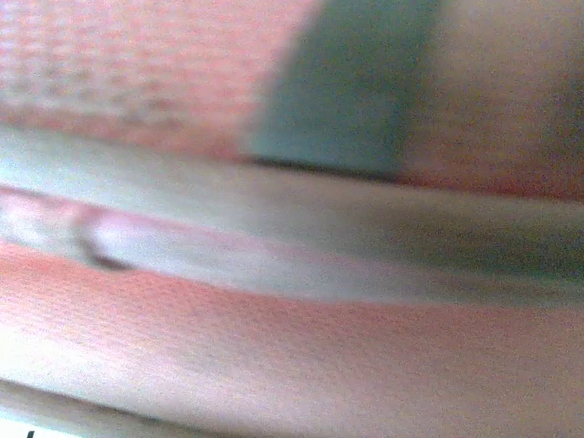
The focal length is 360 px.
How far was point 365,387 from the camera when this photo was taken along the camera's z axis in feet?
0.233
